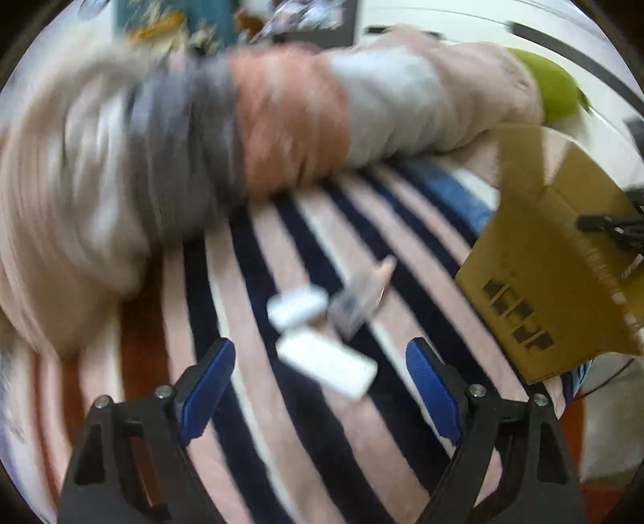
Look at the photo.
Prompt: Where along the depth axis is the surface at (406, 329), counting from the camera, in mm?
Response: 222 millimetres.

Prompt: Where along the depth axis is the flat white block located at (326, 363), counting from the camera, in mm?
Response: 196 millimetres.

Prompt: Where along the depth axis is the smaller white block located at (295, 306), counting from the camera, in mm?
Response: 218 millimetres.

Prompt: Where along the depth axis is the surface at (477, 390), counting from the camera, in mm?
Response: 68 millimetres.

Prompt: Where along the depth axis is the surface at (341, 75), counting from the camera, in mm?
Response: 227 millimetres.

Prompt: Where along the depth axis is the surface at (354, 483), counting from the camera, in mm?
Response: 143 millimetres.

